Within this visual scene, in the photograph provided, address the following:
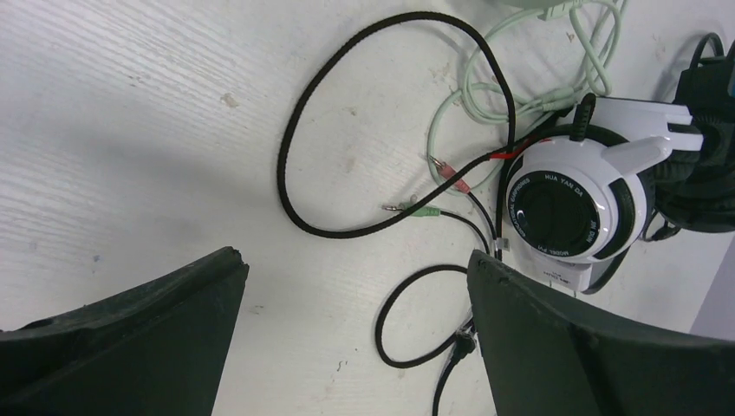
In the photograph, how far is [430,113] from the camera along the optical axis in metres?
0.255

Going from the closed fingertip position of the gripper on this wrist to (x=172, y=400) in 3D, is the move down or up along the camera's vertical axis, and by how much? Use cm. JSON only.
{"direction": "down", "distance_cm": 3.2}

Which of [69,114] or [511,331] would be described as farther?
[69,114]

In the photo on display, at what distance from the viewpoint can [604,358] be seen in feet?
0.199

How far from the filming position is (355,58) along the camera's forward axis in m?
0.218

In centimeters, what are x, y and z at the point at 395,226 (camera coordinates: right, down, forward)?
(2.1, 1.0, 26.4)

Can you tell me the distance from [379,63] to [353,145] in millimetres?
51

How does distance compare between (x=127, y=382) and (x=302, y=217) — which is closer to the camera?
(x=127, y=382)

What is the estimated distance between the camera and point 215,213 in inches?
7.82

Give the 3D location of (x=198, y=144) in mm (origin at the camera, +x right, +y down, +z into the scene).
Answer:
(-83, -34, 186)

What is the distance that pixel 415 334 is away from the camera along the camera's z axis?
30.2cm

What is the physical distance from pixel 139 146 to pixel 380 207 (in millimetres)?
143

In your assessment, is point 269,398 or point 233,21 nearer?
point 233,21

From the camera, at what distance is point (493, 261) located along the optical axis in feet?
0.404

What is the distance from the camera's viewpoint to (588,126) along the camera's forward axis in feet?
0.848

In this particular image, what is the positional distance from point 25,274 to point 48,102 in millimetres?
75

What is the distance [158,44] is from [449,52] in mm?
174

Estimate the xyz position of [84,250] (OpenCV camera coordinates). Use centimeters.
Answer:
(-13.0, 1.8, 17.2)

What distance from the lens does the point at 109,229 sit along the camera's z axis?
0.575 ft

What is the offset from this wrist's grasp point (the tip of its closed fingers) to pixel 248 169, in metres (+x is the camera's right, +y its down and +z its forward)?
(-0.058, -0.040, 0.053)

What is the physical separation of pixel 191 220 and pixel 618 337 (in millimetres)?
187

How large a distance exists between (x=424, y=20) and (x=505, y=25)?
2.58 inches

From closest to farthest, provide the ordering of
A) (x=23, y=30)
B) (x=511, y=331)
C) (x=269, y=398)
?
(x=511, y=331) → (x=23, y=30) → (x=269, y=398)

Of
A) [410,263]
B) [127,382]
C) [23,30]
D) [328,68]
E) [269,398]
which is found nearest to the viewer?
[127,382]

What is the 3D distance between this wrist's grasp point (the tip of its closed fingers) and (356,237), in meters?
0.099

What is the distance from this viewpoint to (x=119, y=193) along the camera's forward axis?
0.174 meters

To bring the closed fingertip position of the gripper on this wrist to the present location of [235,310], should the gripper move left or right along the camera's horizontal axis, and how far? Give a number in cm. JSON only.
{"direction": "left", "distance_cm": 4.4}
